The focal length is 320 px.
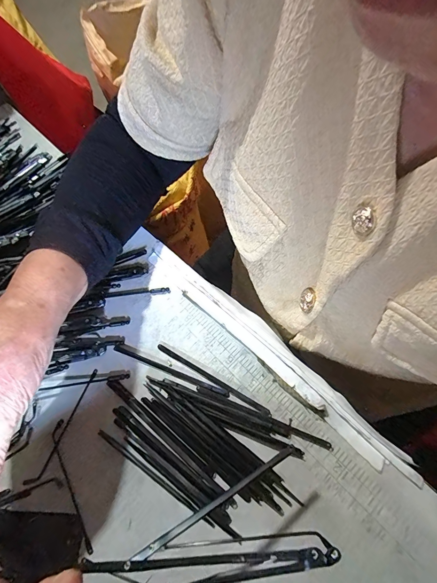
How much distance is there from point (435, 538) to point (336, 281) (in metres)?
0.163

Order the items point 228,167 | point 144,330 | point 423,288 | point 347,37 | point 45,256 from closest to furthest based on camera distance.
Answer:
1. point 347,37
2. point 423,288
3. point 45,256
4. point 228,167
5. point 144,330

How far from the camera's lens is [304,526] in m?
0.194

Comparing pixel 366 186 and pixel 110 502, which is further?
pixel 110 502

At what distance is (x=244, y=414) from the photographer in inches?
9.06

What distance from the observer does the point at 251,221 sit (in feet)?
0.758

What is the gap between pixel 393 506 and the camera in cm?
19.7

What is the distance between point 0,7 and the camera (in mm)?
1161

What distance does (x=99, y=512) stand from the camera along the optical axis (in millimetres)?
212

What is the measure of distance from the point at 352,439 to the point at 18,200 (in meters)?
0.371

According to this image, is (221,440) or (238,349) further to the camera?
(238,349)

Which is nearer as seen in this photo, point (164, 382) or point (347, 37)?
point (347, 37)

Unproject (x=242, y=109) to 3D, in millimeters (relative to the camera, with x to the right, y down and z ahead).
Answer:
(17, -126, 219)

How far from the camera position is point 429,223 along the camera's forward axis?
158mm

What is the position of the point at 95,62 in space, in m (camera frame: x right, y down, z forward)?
(-0.310, -0.575, 0.794)

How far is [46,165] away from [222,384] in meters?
0.320

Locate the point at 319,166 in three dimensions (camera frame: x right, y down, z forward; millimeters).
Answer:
(61, -76, 192)

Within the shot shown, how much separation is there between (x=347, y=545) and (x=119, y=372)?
0.191 meters

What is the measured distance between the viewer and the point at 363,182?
0.177 metres

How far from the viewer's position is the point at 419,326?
0.604 ft

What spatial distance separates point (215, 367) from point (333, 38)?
212 millimetres

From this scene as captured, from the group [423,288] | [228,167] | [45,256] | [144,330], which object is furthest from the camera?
[144,330]

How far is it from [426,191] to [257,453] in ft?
0.609
